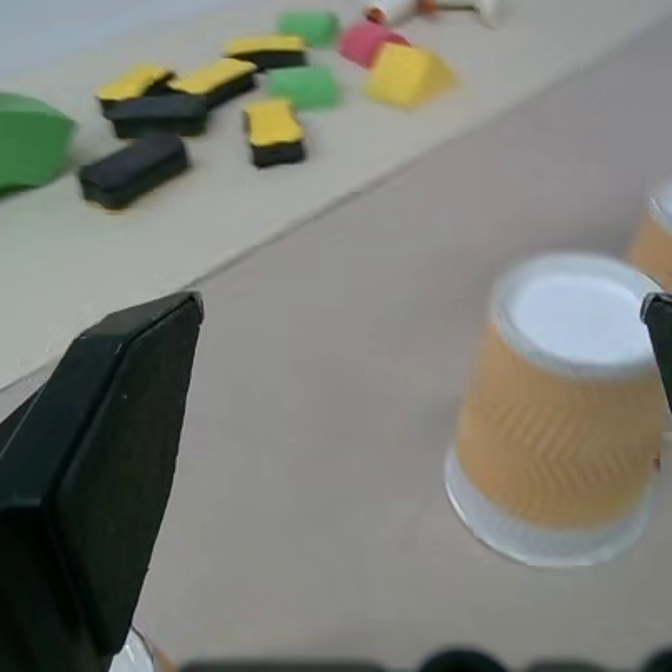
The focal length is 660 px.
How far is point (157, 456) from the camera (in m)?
0.082
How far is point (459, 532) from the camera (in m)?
0.225
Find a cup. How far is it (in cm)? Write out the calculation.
Pixel: (551, 467)
Endpoints: (535, 563), (584, 255)
Span in pixels = sqrt((584 - 535)^2 + (563 - 255)^2) = 312 px
True span ≈ 10.2 cm
Distance = focal length * true span / span in pixels = 660 * 10.2 / 312 = 21.6 cm
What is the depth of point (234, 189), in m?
0.415
